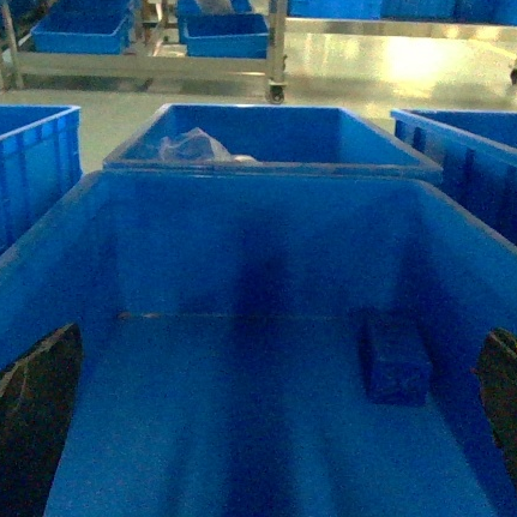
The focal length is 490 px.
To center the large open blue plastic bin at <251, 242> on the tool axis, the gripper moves 0.7 centimetres to the right and 18.1 centimetres down.
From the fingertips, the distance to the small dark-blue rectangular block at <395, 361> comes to 31.5 centimetres.
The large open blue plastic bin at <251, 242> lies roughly 39.0 centimetres from the fingertips.
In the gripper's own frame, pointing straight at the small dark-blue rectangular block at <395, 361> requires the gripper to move down.
